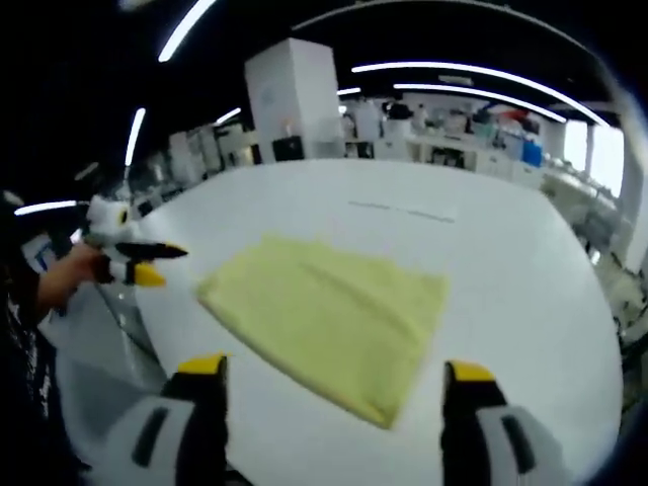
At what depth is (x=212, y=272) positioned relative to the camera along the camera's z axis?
382 millimetres

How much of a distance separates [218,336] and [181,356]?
74 millimetres

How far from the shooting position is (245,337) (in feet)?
0.837

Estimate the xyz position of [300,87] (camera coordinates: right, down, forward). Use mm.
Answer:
(-374, -2121, 1961)

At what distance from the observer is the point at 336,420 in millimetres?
162

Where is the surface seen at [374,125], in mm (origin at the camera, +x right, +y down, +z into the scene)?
(488, -1532, 2026)

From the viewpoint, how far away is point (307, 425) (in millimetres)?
162

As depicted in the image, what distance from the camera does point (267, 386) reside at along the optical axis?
20.0 cm

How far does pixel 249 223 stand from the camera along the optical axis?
512mm

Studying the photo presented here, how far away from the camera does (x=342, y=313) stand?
26.2 cm

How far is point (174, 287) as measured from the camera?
0.370 metres

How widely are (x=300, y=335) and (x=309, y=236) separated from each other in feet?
0.709

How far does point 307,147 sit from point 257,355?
269.8cm

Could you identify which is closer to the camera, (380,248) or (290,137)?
(380,248)

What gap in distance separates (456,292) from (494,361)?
11.0 cm

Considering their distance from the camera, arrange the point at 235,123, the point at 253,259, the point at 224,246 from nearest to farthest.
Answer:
the point at 253,259
the point at 224,246
the point at 235,123

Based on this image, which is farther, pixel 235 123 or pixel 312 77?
pixel 235 123

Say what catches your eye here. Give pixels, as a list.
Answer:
- faint strip (410, 212)
